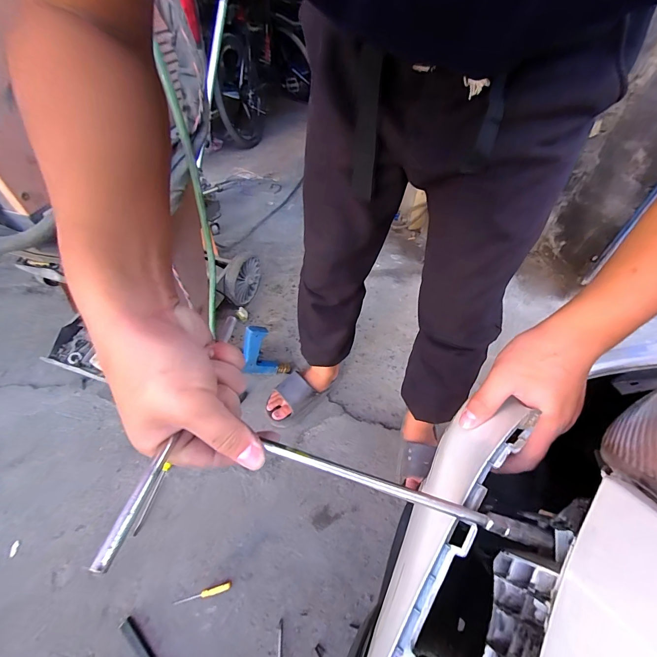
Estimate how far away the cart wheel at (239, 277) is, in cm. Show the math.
Opposite edges: (243, 253), (243, 307)
Actual span parallel to the image plane: about 19.4 cm
Apparent span = 307 - 253 = 54 px
Focal length: about 330 px
Distance = focal length * actual span / apparent span = 330 * 19.4 / 54 = 118.6 cm
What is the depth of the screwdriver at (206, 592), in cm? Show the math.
Opposite edges: (174, 605), (232, 583)
Actual span parallel to the image plane: about 13.2 cm
Apparent span = sqrt((232 - 174)^2 + (605 - 583)^2) = 62 px
Distance = focal length * actual span / apparent span = 330 * 13.2 / 62 = 70.3 cm
